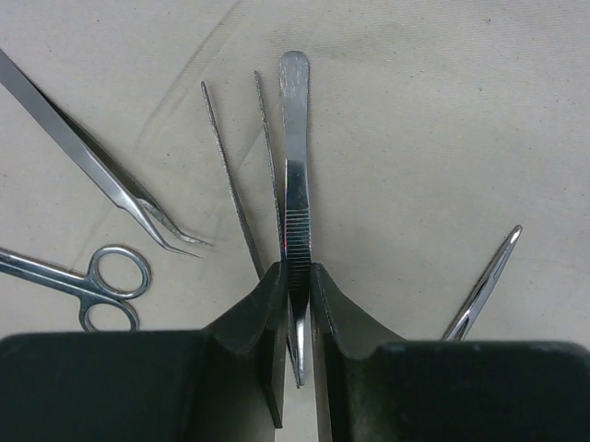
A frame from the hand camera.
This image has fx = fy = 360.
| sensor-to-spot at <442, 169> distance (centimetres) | 14.1 |
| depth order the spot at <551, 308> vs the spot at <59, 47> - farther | spot at <551, 308> |
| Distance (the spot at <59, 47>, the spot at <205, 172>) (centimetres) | 7.0 |
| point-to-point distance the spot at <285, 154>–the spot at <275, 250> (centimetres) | 4.1 |
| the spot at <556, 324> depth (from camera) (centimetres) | 15.9 |
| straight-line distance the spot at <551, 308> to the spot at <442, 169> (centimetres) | 8.1 |
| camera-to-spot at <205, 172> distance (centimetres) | 14.7 |
